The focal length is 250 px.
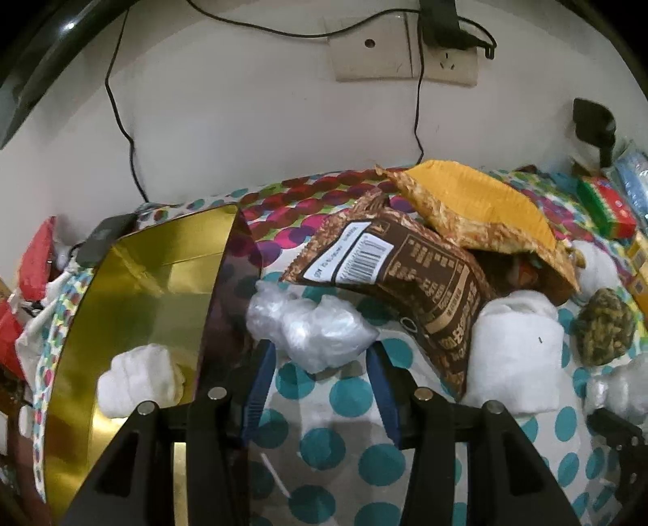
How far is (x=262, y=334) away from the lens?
0.131 metres

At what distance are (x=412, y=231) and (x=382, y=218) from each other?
1.9 cm

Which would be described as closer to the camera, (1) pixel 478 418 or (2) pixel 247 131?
(1) pixel 478 418

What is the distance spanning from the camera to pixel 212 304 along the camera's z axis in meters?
0.116

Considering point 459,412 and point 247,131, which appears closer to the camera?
point 459,412

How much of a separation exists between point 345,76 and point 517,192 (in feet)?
0.685

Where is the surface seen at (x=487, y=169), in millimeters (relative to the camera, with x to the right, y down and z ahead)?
(232, -150, 258)

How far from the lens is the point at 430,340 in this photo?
11.7 centimetres

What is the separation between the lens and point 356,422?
4.62 inches

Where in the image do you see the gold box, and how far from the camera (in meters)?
(162,279), 0.208 meters

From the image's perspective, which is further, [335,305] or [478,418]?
[335,305]

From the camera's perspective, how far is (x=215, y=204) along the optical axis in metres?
0.292

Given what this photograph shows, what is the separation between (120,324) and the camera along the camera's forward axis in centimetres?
18.0

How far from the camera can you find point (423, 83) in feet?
0.635

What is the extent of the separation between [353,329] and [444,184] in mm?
106

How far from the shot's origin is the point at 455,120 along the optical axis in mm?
224

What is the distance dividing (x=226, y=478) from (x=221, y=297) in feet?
0.320

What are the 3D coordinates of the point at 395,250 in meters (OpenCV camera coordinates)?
(0.038, -0.014, 0.119)
